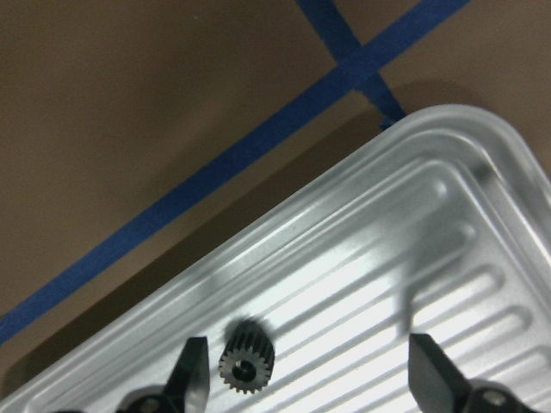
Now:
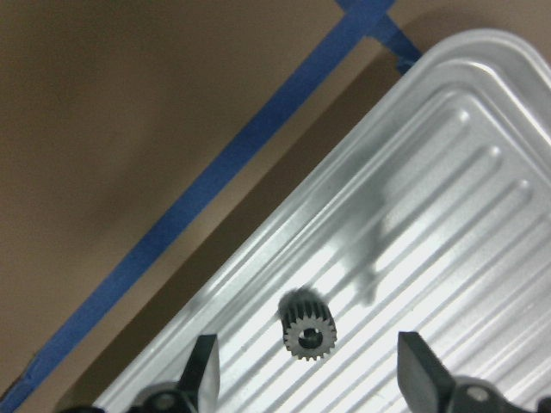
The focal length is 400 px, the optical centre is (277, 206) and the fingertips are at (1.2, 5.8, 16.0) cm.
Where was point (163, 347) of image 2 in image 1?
[103, 346]
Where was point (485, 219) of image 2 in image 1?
[449, 297]
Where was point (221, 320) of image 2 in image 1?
[169, 330]
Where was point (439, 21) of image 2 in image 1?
[429, 90]
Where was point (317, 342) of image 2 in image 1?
[250, 376]
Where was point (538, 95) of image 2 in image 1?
[520, 183]
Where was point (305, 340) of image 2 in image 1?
[241, 371]
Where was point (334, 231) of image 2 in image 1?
[301, 265]
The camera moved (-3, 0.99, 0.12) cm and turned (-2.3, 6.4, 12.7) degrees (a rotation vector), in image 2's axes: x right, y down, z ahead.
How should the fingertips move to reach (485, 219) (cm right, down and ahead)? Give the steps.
Match in image 1: (449, 297)
Lens distortion: small
With the camera's turn undone = (449, 297) rotated by (2.3, -6.4, -12.7) degrees = (411, 244)
Parallax in x = 411 - 485 = -74 px
Pixels from centre = 411 - 277 = 134 px
Depth = (focal length * move right - pixels from centre * move ahead) / parallax = (400 * (-3) - 134 * 0.12) / (-74) = (-1200 - 16.08) / (-74) = -1216.08 / (-74) = 16.4 cm
Right of the camera = (x - centre x) * depth / focal length = (485 - 277) * 16.4 / 400 = 8.5 cm
Down from the camera = (y - centre y) * depth / focal length = (219 - 206) * 16.4 / 400 = 0.5 cm
From the fingertips = (right, down, depth) - fingertips = (8.5, 0.5, 16.4) - (1.2, 5.8, 16.0) = (7.3, -5.3, 0.4) cm
If I closed now, would that point be between the fingertips? no
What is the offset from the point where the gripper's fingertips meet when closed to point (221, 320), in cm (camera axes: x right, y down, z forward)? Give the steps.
Match in image 1: (169, 330)
Lens distortion: small
With the camera's turn undone = (169, 330) rotated by (2.3, -6.4, -12.7) degrees = (151, 343)
Parallax in x = 151 - 221 = -70 px
Pixels from centre = 151 - 277 = -126 px
Depth = (focal length * move right - pixels from centre * move ahead) / parallax = (400 * (-3) - (-126) * 0.12) / (-70) = (-1200 - (-15.12)) / (-70) = -1184.88 / (-70) = 16.9 cm
Right of the camera = (x - centre x) * depth / focal length = (221 - 277) * 16.9 / 400 = -2.4 cm
Down from the camera = (y - centre y) * depth / focal length = (320 - 206) * 16.9 / 400 = 4.8 cm
From the fingertips = (right, down, depth) - fingertips = (-2.4, 4.8, 16.9) - (1.2, 5.8, 16.0) = (-3.6, -1.0, 0.9) cm
If I closed now, would that point be between the fingertips? maybe
